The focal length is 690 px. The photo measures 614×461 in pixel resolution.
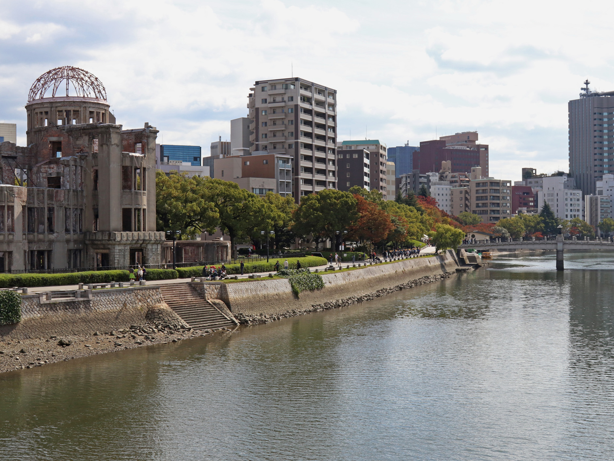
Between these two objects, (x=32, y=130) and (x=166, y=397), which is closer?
(x=166, y=397)

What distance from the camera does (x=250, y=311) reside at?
6255 cm

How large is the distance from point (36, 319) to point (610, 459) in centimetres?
3596

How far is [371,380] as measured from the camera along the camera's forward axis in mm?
41880

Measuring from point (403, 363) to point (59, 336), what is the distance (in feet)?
77.6

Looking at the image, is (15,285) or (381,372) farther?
(15,285)

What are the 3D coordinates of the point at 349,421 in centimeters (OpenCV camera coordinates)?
(211, 940, 3410)

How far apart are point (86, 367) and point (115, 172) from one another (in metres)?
27.6

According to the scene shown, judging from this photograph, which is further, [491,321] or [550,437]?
[491,321]

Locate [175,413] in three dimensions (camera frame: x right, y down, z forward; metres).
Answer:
(-6.65, 9.26, 34.80)

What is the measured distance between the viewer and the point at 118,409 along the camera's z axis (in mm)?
35316

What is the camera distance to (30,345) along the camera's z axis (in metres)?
45.3

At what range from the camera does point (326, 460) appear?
29048mm

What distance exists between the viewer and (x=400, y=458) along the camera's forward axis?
29302 mm

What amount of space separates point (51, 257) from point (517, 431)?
152ft

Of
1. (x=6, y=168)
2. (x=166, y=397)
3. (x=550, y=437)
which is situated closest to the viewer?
(x=550, y=437)

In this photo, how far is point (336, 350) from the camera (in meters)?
50.8

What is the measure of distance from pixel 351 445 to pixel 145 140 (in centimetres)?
4759

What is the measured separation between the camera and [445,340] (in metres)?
55.2

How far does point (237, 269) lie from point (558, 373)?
3686cm

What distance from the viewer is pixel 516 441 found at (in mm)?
31124

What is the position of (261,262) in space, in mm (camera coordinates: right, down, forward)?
(-5214, 3615, 78238)

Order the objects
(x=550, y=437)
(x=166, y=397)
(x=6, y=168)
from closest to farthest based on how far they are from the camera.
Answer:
(x=550, y=437)
(x=166, y=397)
(x=6, y=168)
